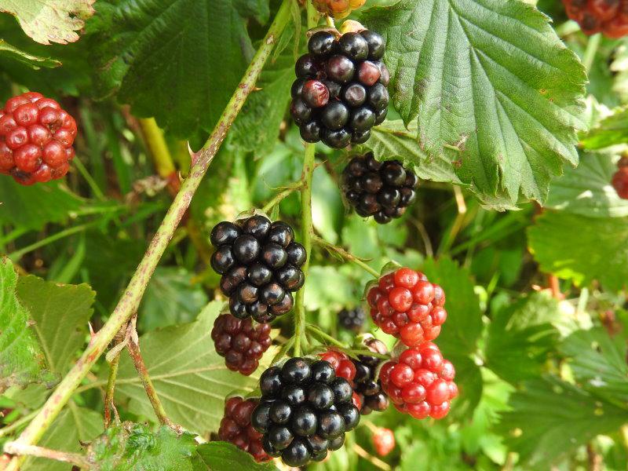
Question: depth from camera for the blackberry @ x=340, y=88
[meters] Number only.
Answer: 0.155

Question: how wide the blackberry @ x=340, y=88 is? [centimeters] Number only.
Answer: 1.7

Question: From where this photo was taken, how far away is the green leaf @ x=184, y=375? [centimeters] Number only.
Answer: 20.7

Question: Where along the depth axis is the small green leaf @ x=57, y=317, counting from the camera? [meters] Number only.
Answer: 0.193

